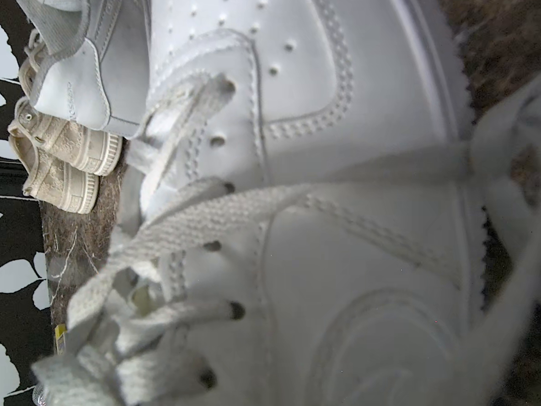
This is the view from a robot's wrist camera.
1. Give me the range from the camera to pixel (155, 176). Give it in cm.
~8.7 cm
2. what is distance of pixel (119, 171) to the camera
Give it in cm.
~36.2 cm
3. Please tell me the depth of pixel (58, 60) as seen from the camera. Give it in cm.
~18.2 cm
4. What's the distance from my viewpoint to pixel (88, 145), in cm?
~31.8 cm
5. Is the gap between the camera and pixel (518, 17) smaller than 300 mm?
Yes
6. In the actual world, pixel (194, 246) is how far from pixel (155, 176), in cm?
~2.4 cm
